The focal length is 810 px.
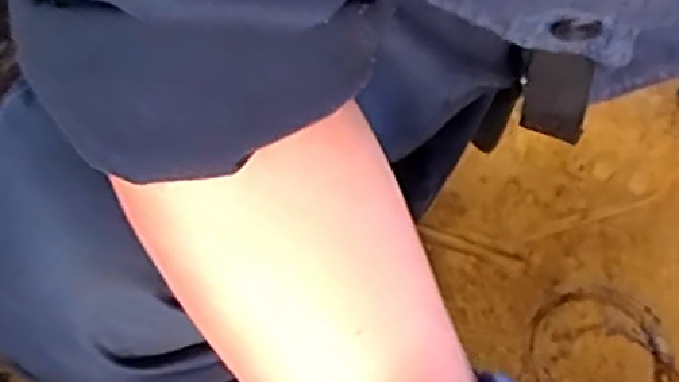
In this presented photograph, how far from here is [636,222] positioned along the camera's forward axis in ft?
2.582

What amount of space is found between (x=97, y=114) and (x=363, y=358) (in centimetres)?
9.8

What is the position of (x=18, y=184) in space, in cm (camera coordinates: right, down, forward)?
(-11.1, -0.2, 27.7)

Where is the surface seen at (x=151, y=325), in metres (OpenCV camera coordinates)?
(-0.064, 0.045, 0.278)

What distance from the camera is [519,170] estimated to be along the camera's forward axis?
2.626 feet

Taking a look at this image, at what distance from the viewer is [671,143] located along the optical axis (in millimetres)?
811

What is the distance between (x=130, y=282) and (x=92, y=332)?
0.024 meters

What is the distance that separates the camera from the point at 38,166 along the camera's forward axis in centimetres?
27.6

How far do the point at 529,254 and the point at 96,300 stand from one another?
580 millimetres

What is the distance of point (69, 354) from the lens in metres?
0.279

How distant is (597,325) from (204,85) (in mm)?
627

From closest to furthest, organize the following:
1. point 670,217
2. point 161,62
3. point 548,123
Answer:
point 161,62, point 548,123, point 670,217

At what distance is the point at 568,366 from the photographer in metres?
0.745

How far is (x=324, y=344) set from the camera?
0.746ft

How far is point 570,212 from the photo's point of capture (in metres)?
0.792

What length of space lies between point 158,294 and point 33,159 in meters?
0.065

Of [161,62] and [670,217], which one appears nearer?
[161,62]

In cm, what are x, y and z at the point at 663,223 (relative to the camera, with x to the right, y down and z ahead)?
(30.0, 2.8, 78.5)

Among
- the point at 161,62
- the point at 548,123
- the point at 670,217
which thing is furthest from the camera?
the point at 670,217

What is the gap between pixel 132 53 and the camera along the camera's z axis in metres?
0.198

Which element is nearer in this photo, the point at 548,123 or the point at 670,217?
the point at 548,123
